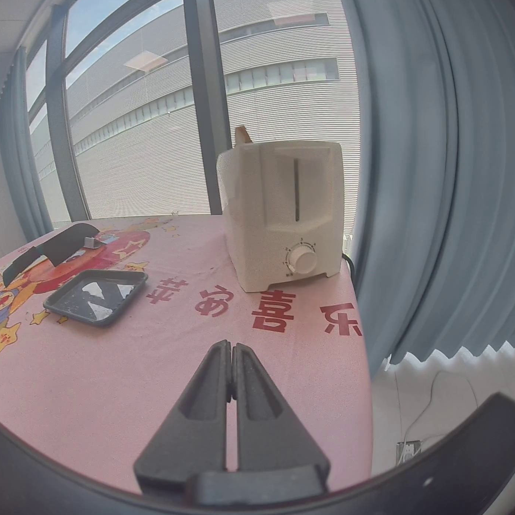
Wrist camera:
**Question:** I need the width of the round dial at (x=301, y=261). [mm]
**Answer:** 33 mm.

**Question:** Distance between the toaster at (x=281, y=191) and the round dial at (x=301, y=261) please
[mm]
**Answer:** 75 mm.

